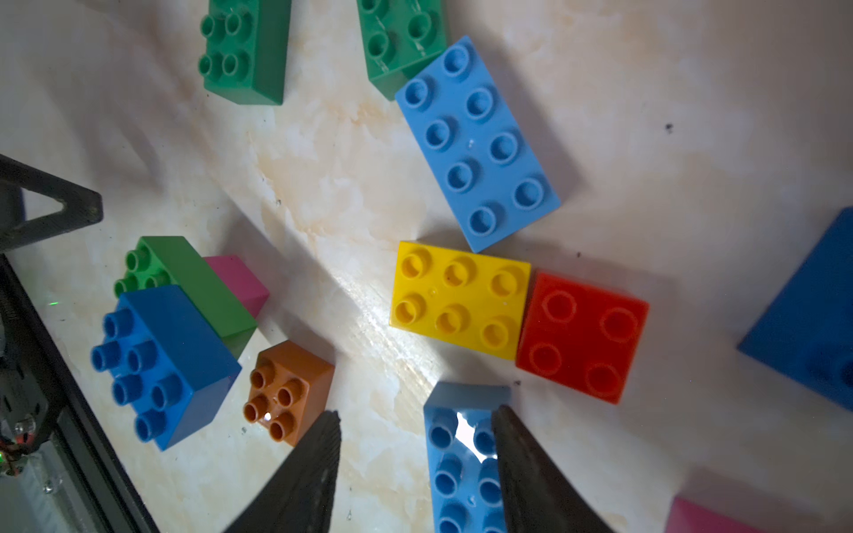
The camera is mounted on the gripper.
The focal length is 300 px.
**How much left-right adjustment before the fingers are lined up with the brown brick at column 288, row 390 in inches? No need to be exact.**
left by 2

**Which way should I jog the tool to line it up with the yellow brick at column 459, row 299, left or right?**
right

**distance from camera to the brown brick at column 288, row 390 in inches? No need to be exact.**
5

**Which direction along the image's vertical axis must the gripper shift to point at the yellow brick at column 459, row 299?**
up

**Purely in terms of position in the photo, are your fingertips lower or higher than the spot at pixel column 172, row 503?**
higher

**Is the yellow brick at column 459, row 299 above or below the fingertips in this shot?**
above

